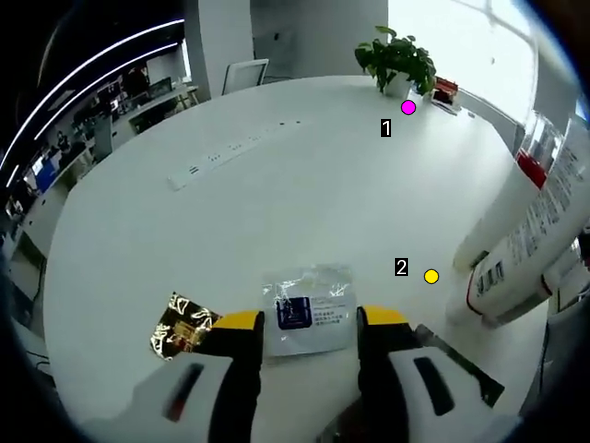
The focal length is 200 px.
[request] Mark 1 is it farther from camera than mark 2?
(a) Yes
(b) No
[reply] (a) Yes
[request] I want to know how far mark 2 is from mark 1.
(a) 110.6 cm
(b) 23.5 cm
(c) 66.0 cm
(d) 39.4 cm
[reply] (c) 66.0 cm
